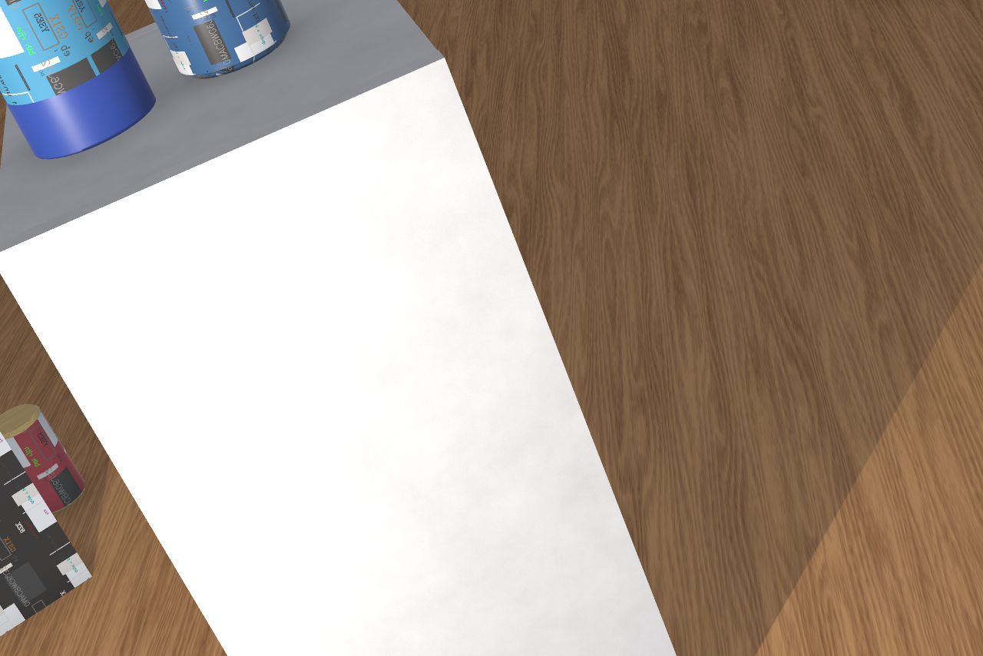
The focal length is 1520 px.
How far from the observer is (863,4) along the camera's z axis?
2.222m

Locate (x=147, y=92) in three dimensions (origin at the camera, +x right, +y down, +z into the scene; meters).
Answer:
(-0.226, -0.155, 0.998)

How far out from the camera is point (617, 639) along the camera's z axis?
1113 mm

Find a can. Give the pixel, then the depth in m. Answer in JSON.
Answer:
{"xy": [42, 456], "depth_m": 1.764}

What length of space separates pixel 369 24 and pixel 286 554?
35.3 cm

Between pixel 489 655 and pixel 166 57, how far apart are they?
0.487 metres

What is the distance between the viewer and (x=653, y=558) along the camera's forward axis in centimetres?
137.2

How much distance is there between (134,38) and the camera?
3.799ft

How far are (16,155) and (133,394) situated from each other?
0.202 meters

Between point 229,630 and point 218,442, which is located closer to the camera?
point 218,442

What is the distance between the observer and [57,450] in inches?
70.13

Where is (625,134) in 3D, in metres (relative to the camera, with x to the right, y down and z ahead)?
(0.188, -0.271, 2.132)

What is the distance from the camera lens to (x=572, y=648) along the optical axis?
1.106 metres

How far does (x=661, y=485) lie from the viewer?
1455mm

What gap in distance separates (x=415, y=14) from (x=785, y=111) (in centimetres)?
106.9

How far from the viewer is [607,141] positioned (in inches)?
84.01

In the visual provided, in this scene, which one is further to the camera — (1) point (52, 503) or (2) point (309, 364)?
(1) point (52, 503)

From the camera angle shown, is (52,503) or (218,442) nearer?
(218,442)
